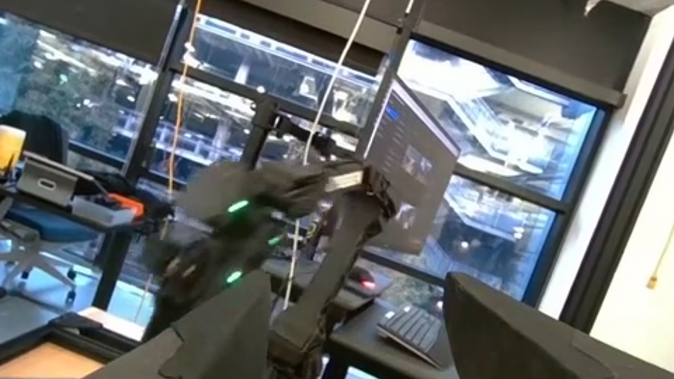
Estimate the extra distance from the camera to the point at <586, 306> compared with the point at <475, 295>. A rough figure will do.
Answer: approx. 57 centimetres
Find the distance between the point at <219, 341> and the camera. A rough figure will do.
Answer: approx. 7 centimetres
which of the point at <198, 284> and the point at <546, 204> does the camera see from farther away
Answer: the point at <546, 204>
What's the camera depth reading for the point at <291, 98>? A rough figure will do.
Answer: approx. 354 centimetres
